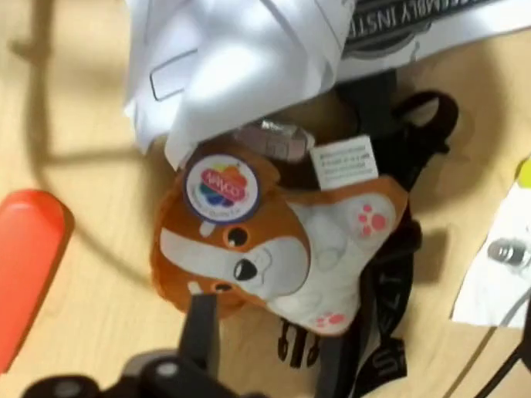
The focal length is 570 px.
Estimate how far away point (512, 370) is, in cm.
48.9
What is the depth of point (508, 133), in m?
0.369
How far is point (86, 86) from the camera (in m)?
0.279
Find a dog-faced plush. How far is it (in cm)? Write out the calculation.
Position in the image: (260, 244)
Edge pixels: (157, 214), (366, 262)
Size in the image = √((366 - 157)² + (262 - 214)²) = 214 px
Real size ≈ 11.4 cm
Depth = focal length × real size / size in the image = 570 × 11.4 / 214 = 30.4 cm
